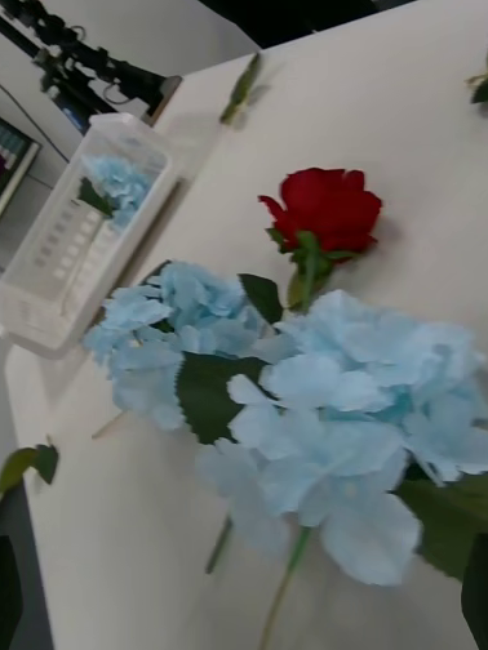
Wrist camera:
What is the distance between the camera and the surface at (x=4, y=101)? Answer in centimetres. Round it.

209 cm

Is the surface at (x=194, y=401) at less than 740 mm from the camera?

Yes

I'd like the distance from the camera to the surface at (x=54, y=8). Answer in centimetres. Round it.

207 cm

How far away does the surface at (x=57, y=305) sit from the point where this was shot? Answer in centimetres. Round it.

93 cm

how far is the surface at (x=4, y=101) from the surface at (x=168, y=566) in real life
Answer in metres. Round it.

2.25 m

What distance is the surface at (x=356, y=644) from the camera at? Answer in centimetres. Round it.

28 cm

